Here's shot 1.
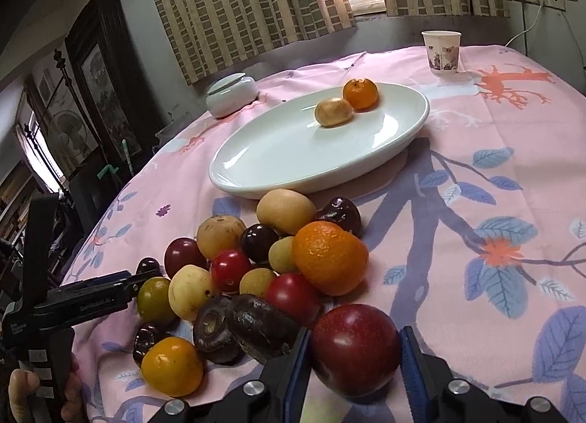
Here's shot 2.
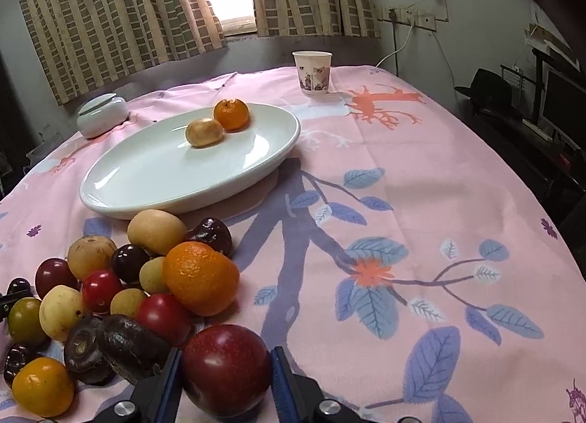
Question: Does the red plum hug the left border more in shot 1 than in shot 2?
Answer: no

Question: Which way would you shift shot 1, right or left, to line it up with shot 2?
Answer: left

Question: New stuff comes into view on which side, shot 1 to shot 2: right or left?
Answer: right

